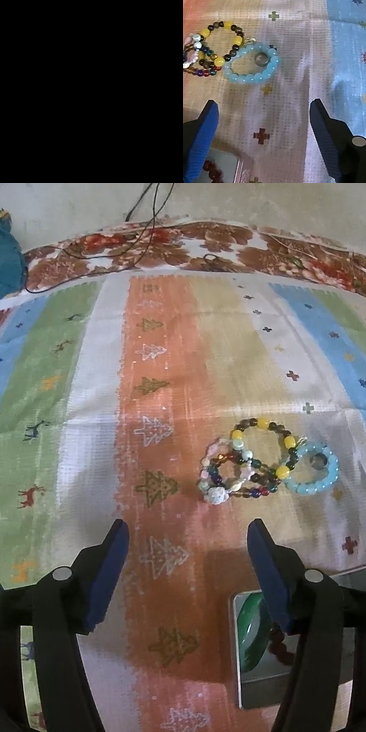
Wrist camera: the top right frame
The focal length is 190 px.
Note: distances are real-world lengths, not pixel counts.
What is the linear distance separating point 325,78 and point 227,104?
0.130 meters

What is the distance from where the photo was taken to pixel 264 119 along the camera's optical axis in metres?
0.233

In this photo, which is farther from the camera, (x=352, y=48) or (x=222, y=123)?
(x=352, y=48)

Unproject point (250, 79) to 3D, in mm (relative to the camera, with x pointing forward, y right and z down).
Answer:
(245, -31, -14)

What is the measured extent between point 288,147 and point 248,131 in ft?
0.166

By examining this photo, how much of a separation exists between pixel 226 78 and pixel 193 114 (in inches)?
2.56

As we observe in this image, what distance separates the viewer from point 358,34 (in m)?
0.263

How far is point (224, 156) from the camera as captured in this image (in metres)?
0.158

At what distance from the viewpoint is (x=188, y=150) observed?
0.244 ft

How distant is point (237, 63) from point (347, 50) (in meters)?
0.154

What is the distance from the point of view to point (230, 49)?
0.864 ft

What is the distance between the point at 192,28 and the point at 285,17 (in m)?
0.151

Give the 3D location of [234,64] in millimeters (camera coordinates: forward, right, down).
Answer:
(258, -54, -36)

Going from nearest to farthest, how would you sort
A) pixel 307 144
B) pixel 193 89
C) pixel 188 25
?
pixel 307 144 → pixel 193 89 → pixel 188 25

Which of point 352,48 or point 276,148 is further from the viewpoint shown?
point 352,48

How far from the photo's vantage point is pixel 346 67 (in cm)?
24.8

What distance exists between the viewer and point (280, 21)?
274 millimetres

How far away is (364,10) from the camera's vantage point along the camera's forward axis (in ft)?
0.917

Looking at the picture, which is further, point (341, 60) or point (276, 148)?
point (341, 60)

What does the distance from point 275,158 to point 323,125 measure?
0.133 meters

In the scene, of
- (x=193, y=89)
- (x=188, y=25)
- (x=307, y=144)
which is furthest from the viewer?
(x=188, y=25)

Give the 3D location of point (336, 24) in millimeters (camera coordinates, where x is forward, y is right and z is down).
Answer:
(268, 94, -96)

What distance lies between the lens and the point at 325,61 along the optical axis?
9.92 inches
